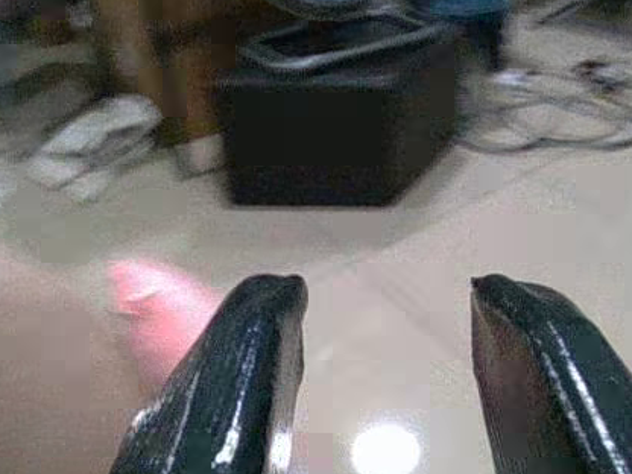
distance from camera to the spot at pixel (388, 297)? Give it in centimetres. around 111.1 centimeters
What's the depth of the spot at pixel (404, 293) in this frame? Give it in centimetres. around 111.6 centimeters
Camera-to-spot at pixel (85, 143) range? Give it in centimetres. around 143.0 centimeters
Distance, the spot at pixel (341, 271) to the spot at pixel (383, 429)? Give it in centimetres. around 34.0 centimeters
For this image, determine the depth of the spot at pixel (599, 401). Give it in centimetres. around 6.2 centimeters
